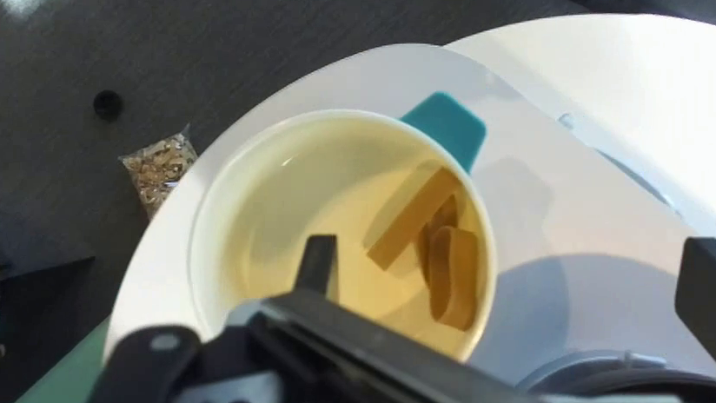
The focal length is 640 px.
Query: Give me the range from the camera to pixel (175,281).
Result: around 35.6 centimetres
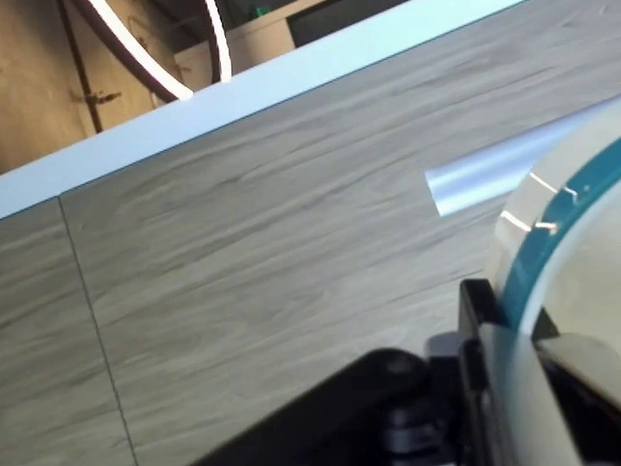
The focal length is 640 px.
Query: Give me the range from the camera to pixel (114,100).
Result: around 394.7 centimetres
